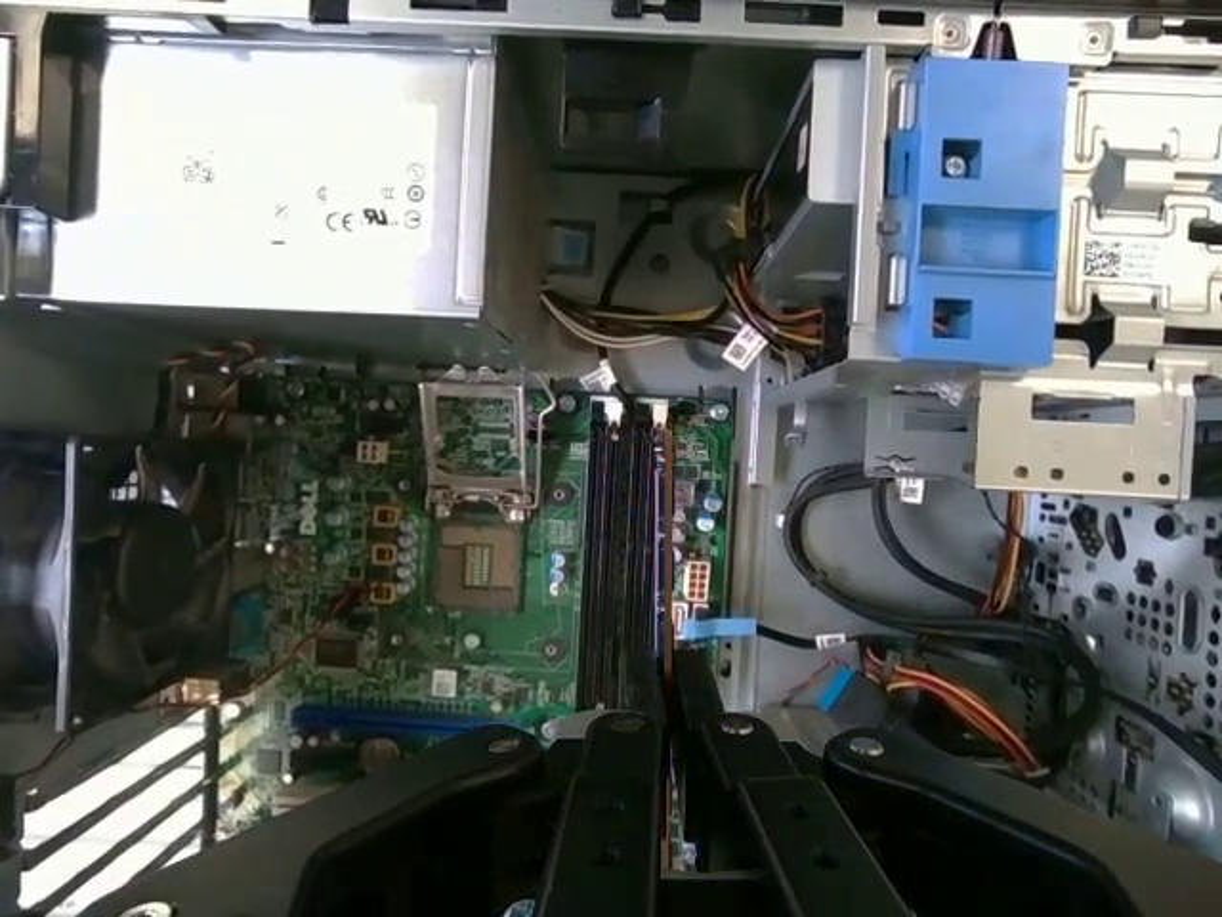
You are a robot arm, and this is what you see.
the blue drive bracket width	43 millimeters
the blue drive bracket measured length	81 millimeters
